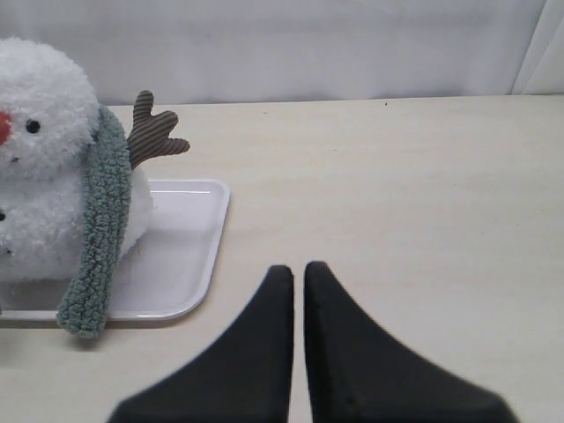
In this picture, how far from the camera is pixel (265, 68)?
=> Looks like 0.672 m.
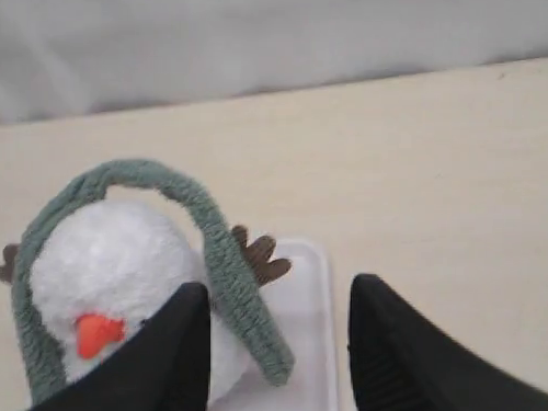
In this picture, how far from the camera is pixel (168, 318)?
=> Looks like 0.096 m.
